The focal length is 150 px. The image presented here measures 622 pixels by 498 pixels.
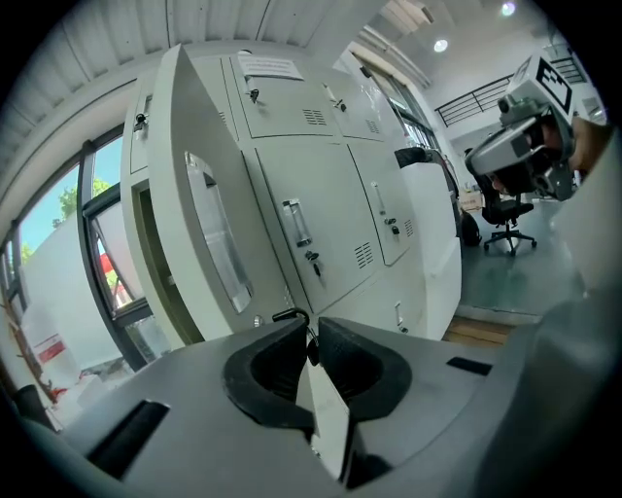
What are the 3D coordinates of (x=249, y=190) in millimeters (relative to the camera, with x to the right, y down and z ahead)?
(-124, -115, 274)

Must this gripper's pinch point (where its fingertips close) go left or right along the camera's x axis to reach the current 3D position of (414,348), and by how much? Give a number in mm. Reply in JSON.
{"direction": "right", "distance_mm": 40}

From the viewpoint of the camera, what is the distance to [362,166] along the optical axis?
17.48 inches

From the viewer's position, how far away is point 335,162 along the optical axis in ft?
1.298

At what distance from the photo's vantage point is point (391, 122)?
0.623m

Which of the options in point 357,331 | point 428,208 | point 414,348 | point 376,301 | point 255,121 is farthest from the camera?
point 428,208

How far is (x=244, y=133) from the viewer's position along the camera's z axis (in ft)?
0.942

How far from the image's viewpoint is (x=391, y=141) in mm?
560

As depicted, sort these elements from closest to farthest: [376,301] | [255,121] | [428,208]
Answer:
[255,121], [376,301], [428,208]

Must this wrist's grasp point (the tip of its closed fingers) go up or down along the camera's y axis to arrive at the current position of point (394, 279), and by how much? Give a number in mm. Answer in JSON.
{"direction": "down", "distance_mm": 68}

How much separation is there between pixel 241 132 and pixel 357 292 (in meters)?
0.529

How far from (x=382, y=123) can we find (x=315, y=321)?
89.7 centimetres

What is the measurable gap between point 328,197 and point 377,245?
0.230m

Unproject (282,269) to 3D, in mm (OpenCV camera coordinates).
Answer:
(-64, 51, 325)

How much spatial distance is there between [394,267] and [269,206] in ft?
1.544

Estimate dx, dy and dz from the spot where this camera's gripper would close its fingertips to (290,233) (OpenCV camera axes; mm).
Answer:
(-55, -83, 222)

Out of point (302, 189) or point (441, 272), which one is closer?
point (302, 189)

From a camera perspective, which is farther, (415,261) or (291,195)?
(415,261)

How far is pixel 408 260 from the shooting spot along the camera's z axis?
547 mm

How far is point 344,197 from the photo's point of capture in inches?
15.87

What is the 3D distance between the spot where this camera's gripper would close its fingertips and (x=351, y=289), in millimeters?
322

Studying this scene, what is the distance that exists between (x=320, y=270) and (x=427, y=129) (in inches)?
204.67

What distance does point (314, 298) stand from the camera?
0.355 meters

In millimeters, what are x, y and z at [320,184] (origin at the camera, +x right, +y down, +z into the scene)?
(25, -166, 370)

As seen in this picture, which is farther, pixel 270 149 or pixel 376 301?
pixel 376 301

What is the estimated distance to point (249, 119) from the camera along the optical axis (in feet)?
0.952

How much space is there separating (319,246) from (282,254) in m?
0.095
